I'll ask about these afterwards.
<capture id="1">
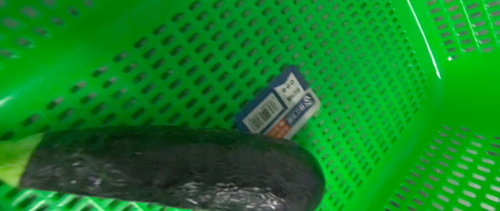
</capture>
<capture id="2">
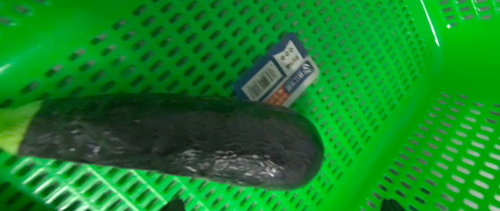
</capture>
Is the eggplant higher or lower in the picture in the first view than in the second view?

Lower.

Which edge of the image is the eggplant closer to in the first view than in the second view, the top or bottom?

Bottom.

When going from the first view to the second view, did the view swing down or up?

Down.

